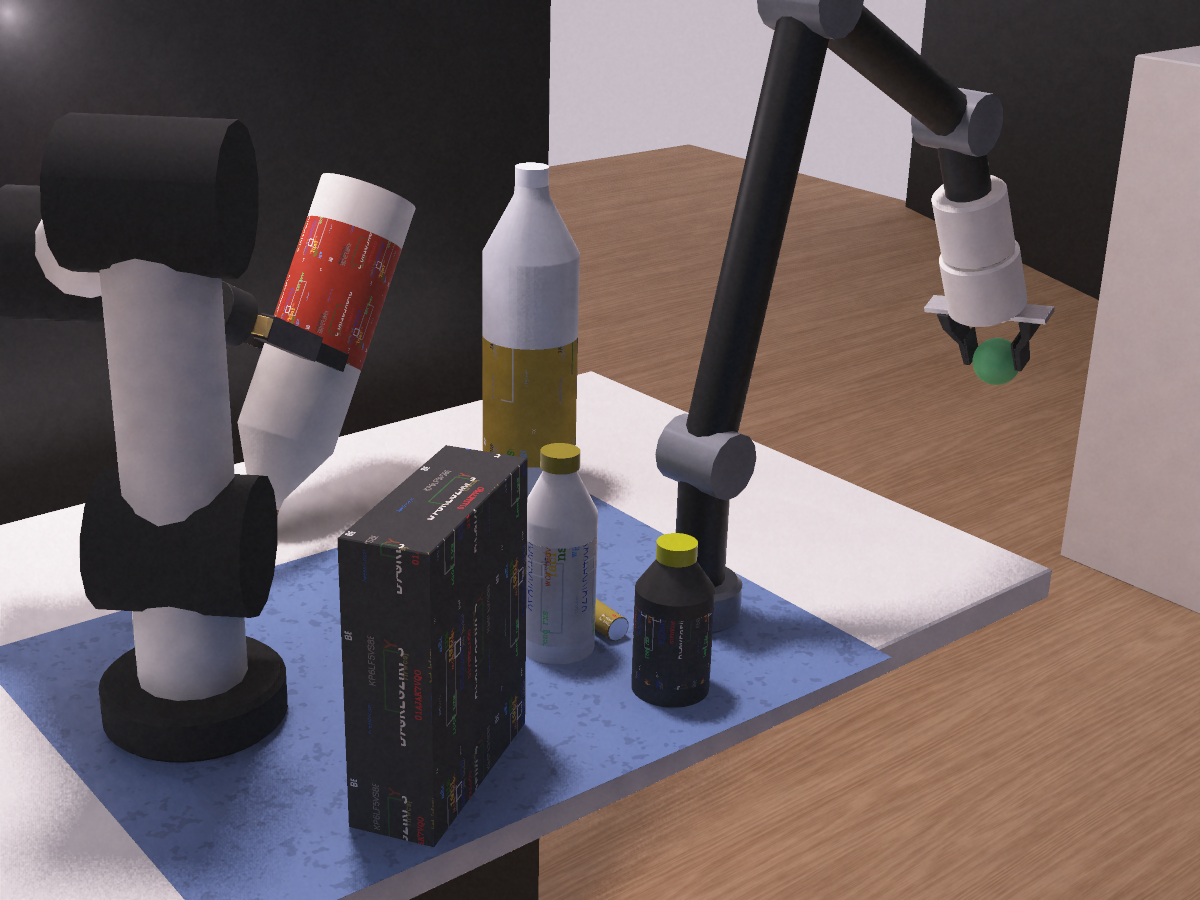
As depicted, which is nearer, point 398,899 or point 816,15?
point 398,899

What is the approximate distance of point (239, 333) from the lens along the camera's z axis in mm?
1294

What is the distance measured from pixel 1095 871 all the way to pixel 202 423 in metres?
1.943

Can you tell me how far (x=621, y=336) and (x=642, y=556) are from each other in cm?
351.8

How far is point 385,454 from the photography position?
1.621 m

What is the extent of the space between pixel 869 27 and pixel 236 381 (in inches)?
30.42

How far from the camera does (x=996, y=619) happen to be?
1389mm

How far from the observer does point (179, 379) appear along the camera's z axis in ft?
3.388

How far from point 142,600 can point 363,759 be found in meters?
0.193

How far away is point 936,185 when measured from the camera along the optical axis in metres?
6.272

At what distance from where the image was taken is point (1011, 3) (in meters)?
5.678

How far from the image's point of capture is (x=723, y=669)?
1.247 meters

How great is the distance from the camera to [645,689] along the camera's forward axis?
47.11 inches

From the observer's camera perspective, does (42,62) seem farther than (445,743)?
Yes

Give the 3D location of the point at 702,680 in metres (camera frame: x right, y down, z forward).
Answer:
(0.076, 0.170, 1.197)

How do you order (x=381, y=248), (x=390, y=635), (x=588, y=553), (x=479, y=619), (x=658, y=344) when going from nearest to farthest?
(x=390, y=635) → (x=479, y=619) → (x=588, y=553) → (x=381, y=248) → (x=658, y=344)

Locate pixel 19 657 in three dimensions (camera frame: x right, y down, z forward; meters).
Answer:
(-0.442, 0.158, 1.236)

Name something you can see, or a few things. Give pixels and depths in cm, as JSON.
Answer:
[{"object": "bottle", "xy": [673, 626], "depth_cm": 116.8}, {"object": "box", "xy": [433, 640], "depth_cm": 97.7}]
